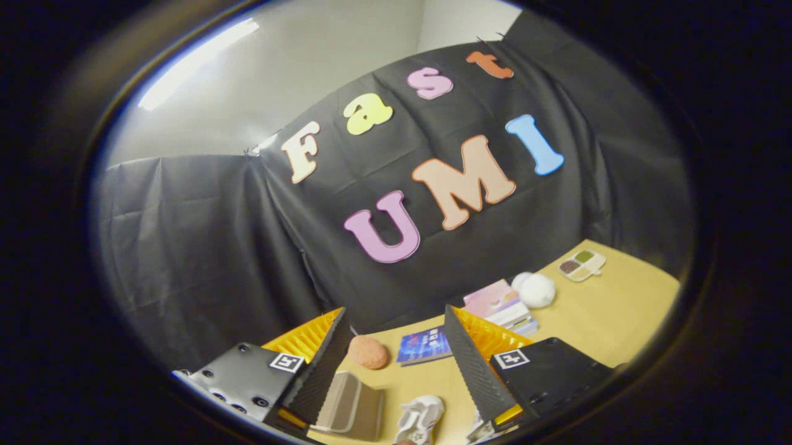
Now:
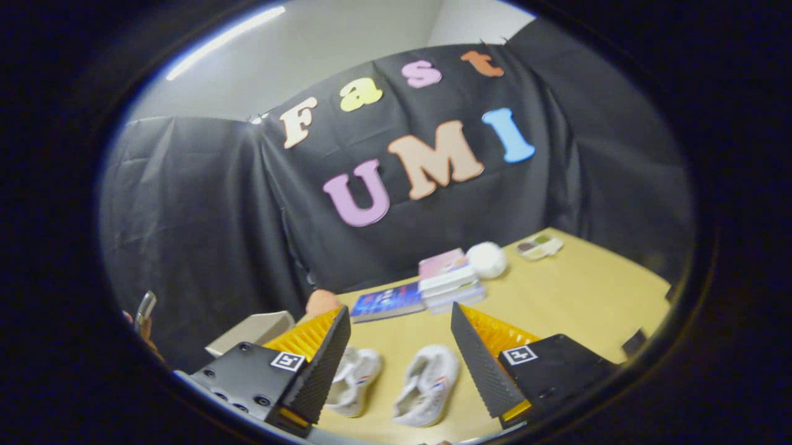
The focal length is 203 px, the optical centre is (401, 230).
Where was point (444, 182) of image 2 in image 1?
[478, 207]
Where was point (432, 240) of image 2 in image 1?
[471, 270]
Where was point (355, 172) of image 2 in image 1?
[378, 206]
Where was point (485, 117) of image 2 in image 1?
[508, 128]
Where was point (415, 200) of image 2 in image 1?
[449, 230]
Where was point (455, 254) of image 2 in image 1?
[502, 288]
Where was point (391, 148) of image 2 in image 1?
[415, 176]
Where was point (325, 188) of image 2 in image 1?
[347, 225]
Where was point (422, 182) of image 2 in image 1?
[455, 210]
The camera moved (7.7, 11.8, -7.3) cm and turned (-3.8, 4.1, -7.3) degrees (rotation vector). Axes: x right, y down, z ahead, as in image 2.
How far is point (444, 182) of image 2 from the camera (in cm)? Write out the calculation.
Match in image 1: (478, 207)
Lens distortion: too large to triangulate
Depth by eye: about 82.6 cm
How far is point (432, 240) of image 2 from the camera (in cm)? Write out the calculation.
Match in image 1: (471, 270)
Lens distortion: too large to triangulate
Depth by eye: about 90.1 cm
